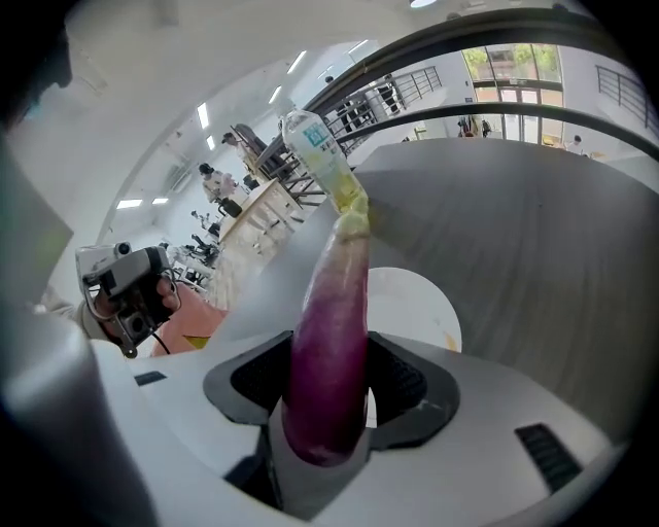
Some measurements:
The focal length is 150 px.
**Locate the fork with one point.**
I don't see the fork anywhere in the frame.

**How distant is pixel (464, 175) from the plate at (417, 300), in metres? Round it.**
Looks like 0.23 metres.

